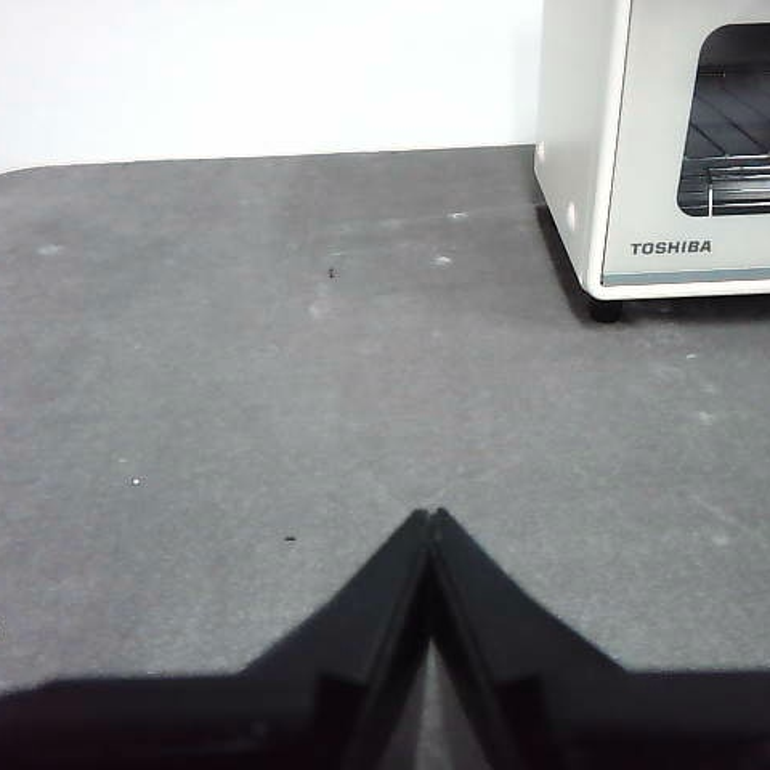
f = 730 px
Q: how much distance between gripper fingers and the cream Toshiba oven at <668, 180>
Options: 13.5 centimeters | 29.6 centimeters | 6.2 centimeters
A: 29.6 centimeters
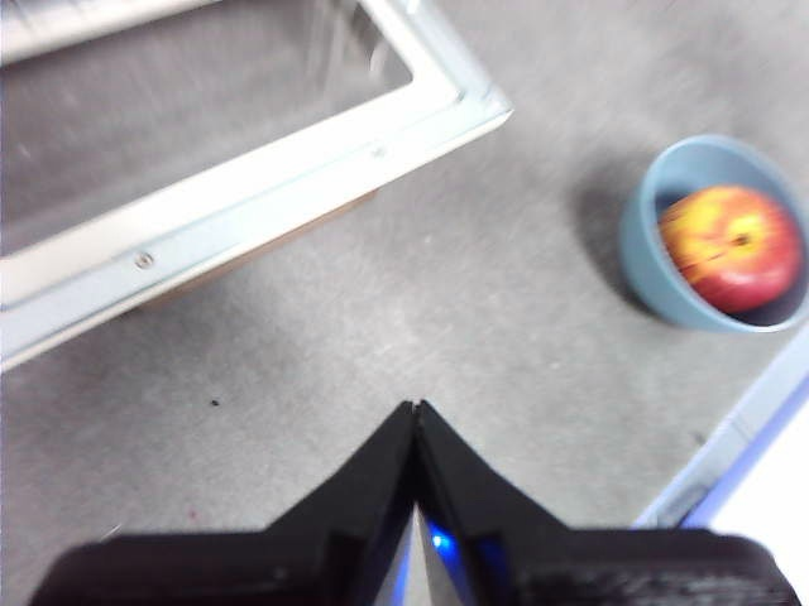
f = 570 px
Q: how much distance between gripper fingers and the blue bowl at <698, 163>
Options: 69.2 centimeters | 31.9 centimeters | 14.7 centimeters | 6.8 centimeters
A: 31.9 centimeters
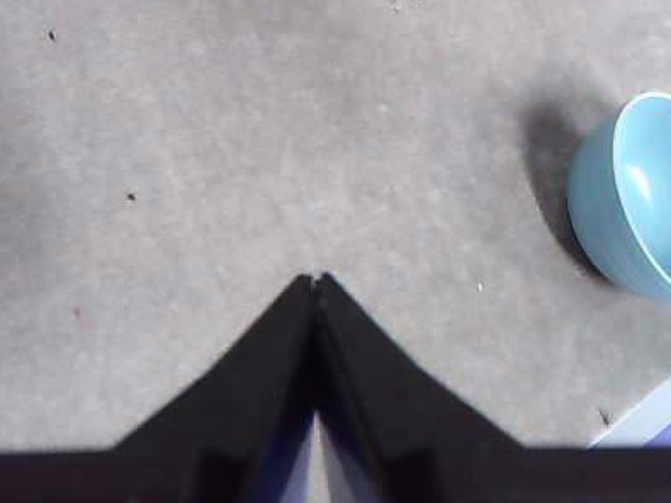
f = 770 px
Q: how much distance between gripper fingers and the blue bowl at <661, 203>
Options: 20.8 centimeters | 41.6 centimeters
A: 41.6 centimeters
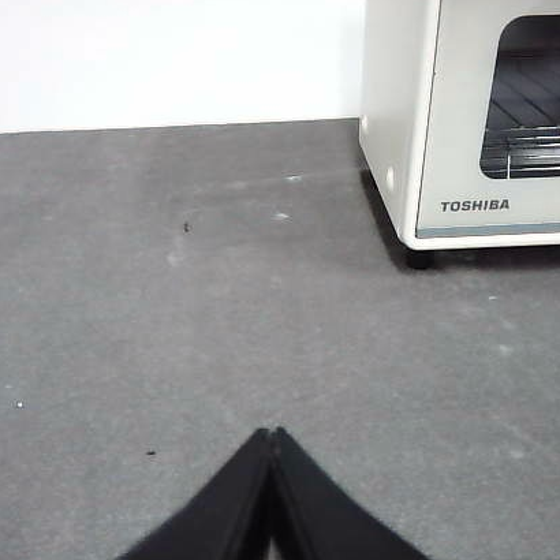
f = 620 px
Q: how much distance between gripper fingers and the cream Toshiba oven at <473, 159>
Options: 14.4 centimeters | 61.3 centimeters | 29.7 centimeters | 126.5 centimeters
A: 29.7 centimeters
